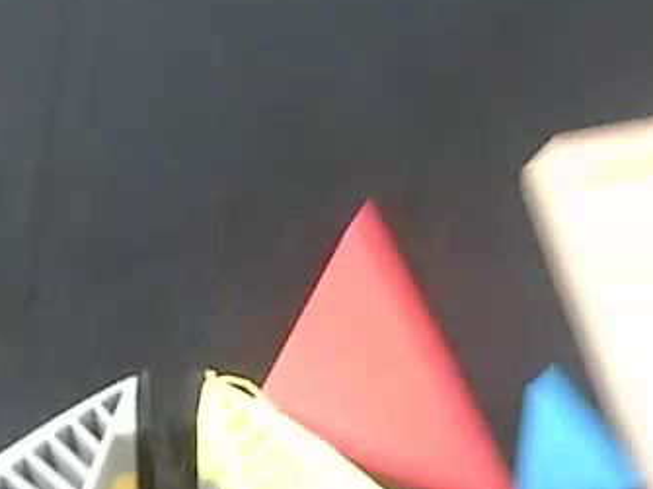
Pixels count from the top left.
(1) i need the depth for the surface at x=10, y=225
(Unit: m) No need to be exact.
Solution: Its depth is about 0.29 meters.
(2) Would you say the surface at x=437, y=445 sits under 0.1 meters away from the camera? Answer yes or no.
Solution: no
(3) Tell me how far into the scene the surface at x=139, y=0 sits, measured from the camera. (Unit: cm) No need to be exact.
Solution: 34 centimeters or so.
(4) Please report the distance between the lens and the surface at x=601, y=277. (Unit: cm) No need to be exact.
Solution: It's roughly 26 centimeters from the lens.
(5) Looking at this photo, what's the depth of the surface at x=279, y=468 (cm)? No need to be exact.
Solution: The depth is 11 centimeters.
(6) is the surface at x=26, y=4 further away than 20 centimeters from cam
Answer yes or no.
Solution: yes
